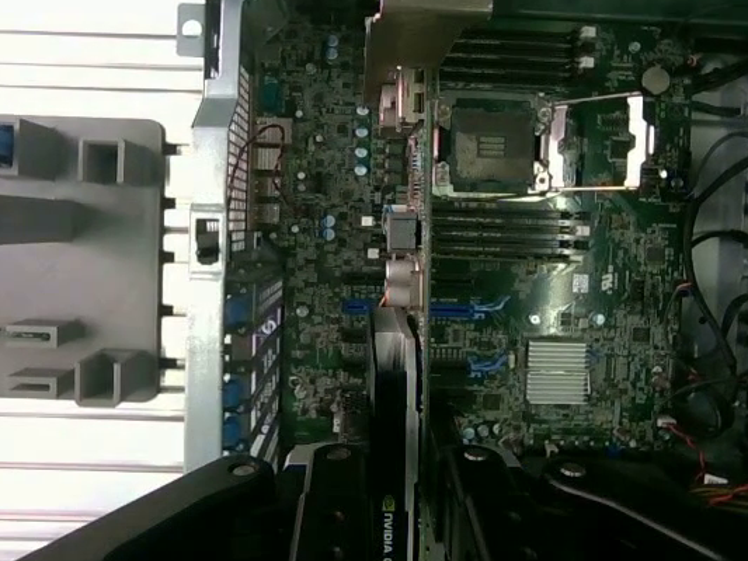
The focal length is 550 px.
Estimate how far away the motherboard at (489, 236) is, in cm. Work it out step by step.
Physical size ≈ 29.5 cm
Opposite edges: (262, 231), (677, 241)
Size in the image = √((677 − 262)² + (241 − 231)²) = 415 px
Depth = focal length × physical size / size in the image = 550 × 29.5 / 415 = 39.1 cm
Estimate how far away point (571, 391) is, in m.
0.392
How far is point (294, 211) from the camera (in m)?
0.385
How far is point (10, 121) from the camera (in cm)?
40.2
